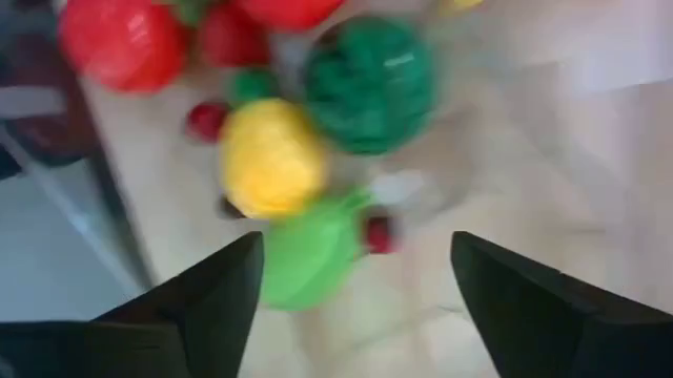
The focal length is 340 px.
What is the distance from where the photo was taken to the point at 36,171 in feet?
0.77

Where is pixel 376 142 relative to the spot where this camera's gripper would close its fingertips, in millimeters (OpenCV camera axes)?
(7, -38, 36)

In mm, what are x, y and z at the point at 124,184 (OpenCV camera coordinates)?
(-142, -2, 228)

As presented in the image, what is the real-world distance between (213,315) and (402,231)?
6.01 inches

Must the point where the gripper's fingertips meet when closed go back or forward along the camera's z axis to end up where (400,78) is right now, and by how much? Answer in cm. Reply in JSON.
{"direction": "forward", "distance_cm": 2.0}

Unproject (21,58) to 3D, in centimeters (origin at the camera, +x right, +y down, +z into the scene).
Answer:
(-19.4, -8.0, 20.9)

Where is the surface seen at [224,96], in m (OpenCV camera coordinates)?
(-0.065, -0.053, 0.198)

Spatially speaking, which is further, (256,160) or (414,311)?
(414,311)

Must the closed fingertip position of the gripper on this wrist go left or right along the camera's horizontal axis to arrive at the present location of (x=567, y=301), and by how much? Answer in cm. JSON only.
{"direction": "right", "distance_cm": 3.3}

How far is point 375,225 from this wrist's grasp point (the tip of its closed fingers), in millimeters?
78

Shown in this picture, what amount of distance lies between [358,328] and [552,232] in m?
0.13

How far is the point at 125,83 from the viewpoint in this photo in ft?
0.54

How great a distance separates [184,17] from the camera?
0.17 metres

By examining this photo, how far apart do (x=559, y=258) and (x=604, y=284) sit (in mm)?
29

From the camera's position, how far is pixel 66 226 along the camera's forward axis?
24.4 cm

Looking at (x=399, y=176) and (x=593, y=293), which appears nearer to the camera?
(x=593, y=293)

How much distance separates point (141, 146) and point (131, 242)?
7.1 cm

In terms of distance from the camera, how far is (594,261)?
0.19 metres

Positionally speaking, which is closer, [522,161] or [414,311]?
[522,161]

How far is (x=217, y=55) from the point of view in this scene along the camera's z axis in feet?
0.55

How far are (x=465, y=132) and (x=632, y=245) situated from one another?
0.366 feet

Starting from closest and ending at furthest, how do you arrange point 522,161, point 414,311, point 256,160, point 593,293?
point 593,293 → point 256,160 → point 522,161 → point 414,311

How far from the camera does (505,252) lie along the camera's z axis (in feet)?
0.29

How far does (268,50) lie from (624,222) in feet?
0.69

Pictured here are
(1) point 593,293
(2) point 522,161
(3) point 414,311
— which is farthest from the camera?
(3) point 414,311

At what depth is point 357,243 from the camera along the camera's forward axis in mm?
183

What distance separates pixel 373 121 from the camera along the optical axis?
13.6 cm
